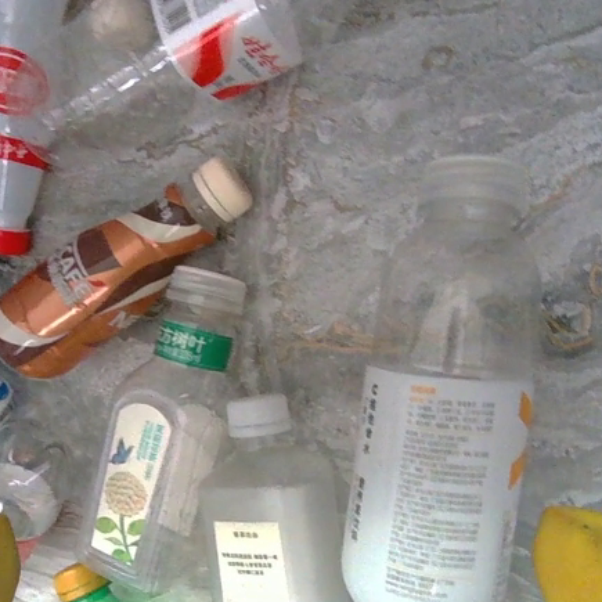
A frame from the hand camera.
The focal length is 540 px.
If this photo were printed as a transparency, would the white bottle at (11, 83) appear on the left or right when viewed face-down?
right

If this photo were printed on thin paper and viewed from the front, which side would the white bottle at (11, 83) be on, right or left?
left

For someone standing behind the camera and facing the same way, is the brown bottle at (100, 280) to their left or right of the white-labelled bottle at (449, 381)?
left

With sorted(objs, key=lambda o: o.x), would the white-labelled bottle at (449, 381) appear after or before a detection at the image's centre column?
after

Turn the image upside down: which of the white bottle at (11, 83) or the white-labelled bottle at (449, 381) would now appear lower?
the white bottle

